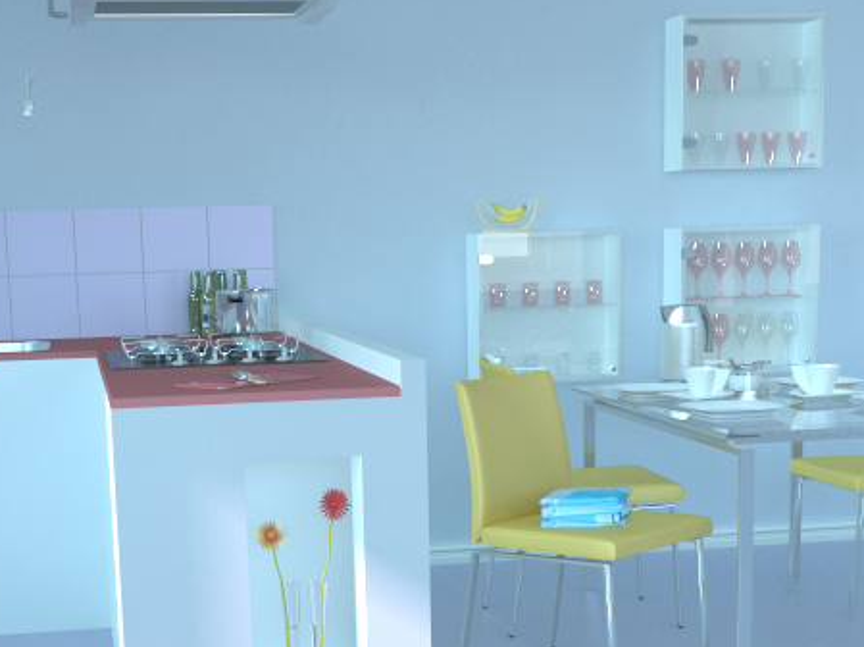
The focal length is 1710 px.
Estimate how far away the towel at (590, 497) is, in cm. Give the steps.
Edges: (540, 500), (629, 498)
True size ~ 20.3 cm
Size in the image = sqrt((629 - 540)**2 + (500 - 498)**2) = 89 px
Distance from the camera = focal length * true size / size in the image = 1710 * 20.3 / 89 = 390.0 cm
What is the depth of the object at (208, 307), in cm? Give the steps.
Edges: (211, 269), (211, 335)
True size ~ 18.9 cm
Size in the image = 335 - 269 = 66 px
Distance from the camera = focal length * true size / size in the image = 1710 * 18.9 / 66 = 489.7 cm
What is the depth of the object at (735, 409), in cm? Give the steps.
Edges: (673, 408), (786, 406)
True size ~ 26.8 cm
Size in the image = sqrt((786 - 673)**2 + (408 - 406)**2) = 113 px
Distance from the camera = focal length * true size / size in the image = 1710 * 26.8 / 113 = 405.6 cm
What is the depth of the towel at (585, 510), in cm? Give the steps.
Edges: (541, 512), (630, 509)
True size ~ 20.5 cm
Size in the image = sqrt((630 - 541)**2 + (512 - 509)**2) = 89 px
Distance from the camera = focal length * true size / size in the image = 1710 * 20.5 / 89 = 393.9 cm
